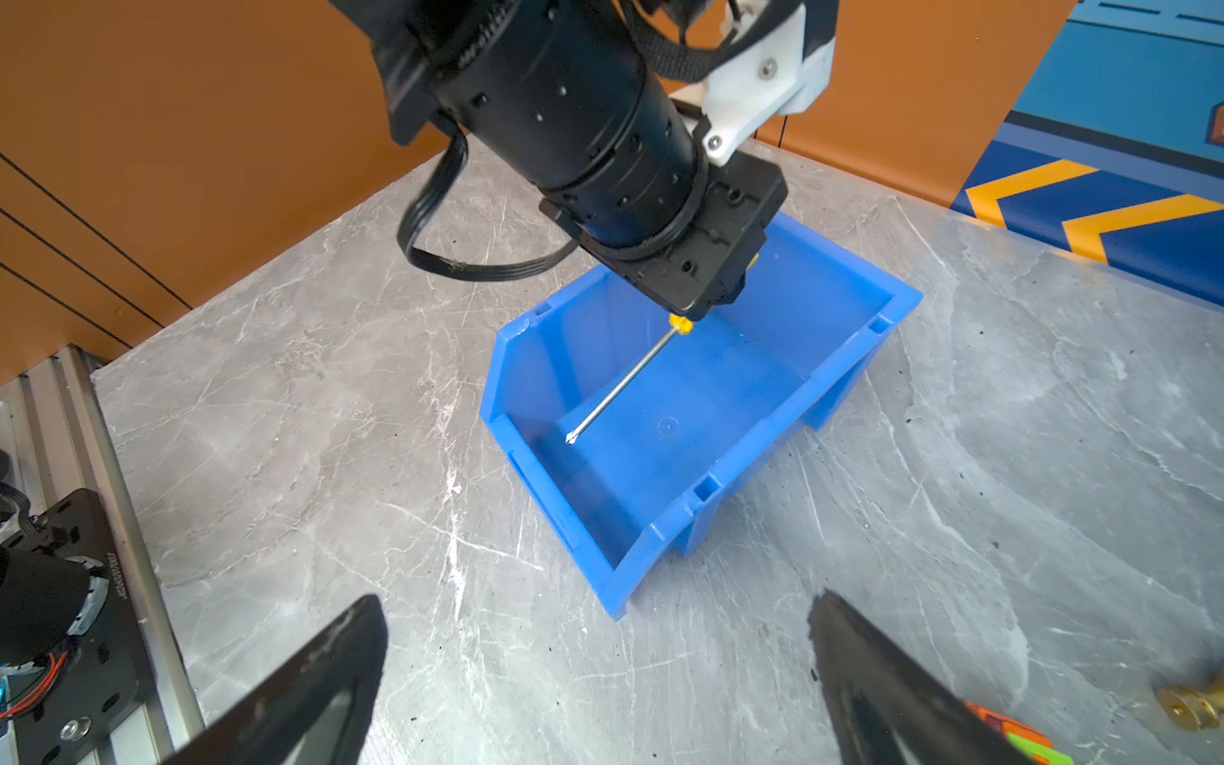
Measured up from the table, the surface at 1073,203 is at twenty millimetres.
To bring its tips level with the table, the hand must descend two hundred eight millimetres.
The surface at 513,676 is zero millimetres above the table.
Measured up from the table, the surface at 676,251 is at one hundred eighty-five millimetres.
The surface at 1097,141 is seventy millimetres above the table.
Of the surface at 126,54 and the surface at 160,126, the surface at 160,126 is lower.
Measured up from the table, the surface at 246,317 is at zero millimetres.
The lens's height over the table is three hundred fourteen millimetres.
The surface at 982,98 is eighty millimetres above the table.
